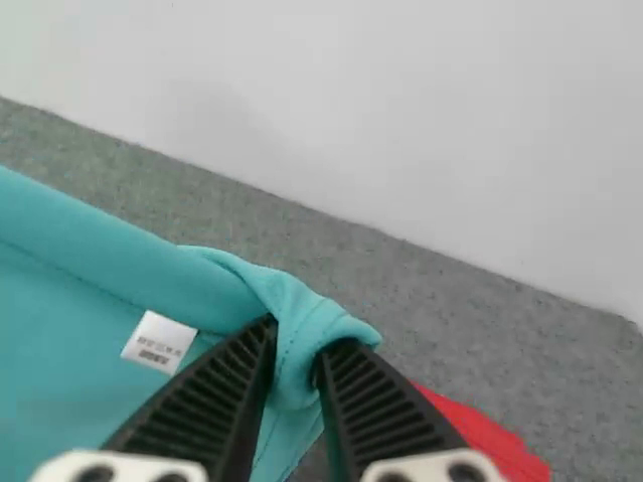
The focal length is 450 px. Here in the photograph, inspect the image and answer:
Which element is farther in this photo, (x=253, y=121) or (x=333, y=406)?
(x=253, y=121)

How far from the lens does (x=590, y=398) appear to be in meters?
0.47

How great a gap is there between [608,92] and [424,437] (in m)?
0.49

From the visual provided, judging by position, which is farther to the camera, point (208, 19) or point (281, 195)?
point (281, 195)

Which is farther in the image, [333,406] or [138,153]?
[138,153]

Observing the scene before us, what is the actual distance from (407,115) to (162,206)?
284 millimetres

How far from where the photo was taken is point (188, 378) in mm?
97

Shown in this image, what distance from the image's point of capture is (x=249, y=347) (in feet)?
0.38

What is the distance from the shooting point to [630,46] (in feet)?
1.38

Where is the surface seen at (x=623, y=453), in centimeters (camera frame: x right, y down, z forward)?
(29.3, 20.6, 43.2)

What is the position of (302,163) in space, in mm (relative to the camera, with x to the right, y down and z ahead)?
(-24, -96, 564)

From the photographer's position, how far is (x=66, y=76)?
0.53 m

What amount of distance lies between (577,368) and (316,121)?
399 millimetres

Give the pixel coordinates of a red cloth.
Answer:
(473, 433)

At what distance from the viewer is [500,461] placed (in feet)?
1.20

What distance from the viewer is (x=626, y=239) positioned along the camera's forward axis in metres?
0.56

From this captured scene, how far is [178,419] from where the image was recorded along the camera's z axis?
0.09 meters

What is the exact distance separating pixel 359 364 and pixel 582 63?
1.506 feet
